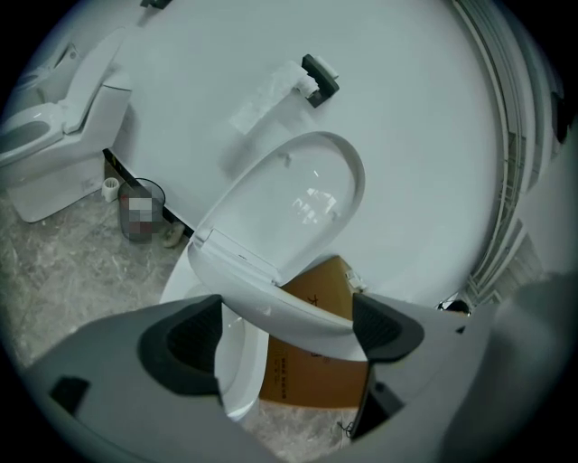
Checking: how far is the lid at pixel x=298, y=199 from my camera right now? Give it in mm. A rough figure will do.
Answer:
About 424 millimeters.
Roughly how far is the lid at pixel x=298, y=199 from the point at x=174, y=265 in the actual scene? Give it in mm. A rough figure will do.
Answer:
About 777 millimeters.
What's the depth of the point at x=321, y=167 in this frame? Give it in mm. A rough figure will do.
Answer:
About 385 millimeters.
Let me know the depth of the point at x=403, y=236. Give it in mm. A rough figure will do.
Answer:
About 782 millimeters.
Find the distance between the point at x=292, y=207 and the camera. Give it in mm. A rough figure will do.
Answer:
About 435 millimeters.
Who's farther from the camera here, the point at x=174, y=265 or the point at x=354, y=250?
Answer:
The point at x=354, y=250.
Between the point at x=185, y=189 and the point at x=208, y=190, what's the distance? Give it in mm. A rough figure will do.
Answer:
About 145 millimeters.
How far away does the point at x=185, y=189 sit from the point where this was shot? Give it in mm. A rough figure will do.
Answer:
About 617 millimeters.
